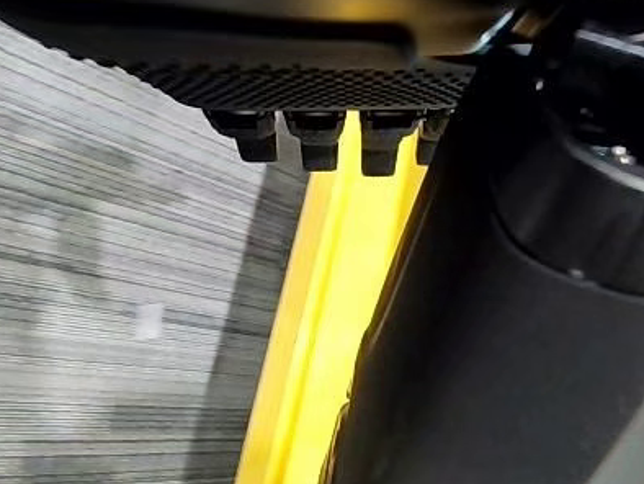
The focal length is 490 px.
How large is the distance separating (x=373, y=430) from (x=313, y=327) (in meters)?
0.405

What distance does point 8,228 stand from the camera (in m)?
0.515

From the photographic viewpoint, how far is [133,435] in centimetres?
58.3

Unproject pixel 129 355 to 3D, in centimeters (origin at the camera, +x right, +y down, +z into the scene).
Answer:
(-21.2, 12.4, 57.7)

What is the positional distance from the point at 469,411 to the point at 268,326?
2.046 ft

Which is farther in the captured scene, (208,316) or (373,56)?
(208,316)

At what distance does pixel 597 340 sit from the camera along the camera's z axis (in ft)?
0.211

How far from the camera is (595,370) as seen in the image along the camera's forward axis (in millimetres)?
67

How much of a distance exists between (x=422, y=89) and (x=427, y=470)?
6.3cm

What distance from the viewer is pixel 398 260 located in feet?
0.271

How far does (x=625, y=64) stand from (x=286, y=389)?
1.508 ft

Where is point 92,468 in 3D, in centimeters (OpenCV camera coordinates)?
(-24.0, 23.6, 55.9)

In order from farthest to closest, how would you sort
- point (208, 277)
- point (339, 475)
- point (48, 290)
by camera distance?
point (208, 277)
point (48, 290)
point (339, 475)

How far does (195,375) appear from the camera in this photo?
62.3cm

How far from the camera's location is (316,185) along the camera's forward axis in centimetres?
53.6

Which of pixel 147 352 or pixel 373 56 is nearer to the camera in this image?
pixel 373 56

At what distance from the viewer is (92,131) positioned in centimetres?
55.6

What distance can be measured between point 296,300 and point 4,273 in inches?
11.26

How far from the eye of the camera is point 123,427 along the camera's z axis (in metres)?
0.576

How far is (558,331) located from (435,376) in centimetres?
1.9

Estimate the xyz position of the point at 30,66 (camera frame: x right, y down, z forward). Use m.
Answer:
(-0.302, -0.184, 0.525)

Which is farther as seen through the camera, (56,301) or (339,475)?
(56,301)

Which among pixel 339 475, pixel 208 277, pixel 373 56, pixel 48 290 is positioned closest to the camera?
pixel 373 56
